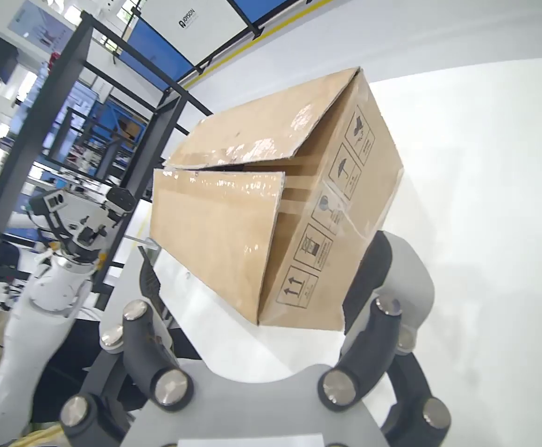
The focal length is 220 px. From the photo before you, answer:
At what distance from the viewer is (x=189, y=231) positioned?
274mm

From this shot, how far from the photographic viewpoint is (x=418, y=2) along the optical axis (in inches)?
51.94

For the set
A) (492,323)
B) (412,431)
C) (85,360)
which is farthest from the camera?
(85,360)

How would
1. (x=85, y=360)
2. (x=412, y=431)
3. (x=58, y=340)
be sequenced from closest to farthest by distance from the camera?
(x=412, y=431), (x=58, y=340), (x=85, y=360)

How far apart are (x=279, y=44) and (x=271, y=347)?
2.916 m

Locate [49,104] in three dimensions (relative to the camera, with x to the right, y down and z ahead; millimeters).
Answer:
(-637, -341, 579)

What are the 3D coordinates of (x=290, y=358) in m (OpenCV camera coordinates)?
(0.027, 0.195, 0.328)

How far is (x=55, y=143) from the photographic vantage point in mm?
1298

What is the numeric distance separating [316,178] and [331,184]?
18mm

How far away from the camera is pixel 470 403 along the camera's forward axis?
0.636ft

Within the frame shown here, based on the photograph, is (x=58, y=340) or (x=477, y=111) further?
(x=58, y=340)

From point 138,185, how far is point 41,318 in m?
0.476

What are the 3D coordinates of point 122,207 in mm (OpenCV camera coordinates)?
(-315, -33, 461)

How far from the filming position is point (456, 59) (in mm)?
1034

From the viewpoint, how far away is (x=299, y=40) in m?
2.085

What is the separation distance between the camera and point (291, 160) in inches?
8.62

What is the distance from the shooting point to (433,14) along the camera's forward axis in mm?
1214

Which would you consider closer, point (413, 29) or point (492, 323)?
point (492, 323)

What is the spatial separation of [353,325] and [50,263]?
0.564 meters

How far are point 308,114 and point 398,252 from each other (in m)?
0.158

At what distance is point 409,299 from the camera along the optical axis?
7.7cm

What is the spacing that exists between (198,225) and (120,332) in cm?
19.1
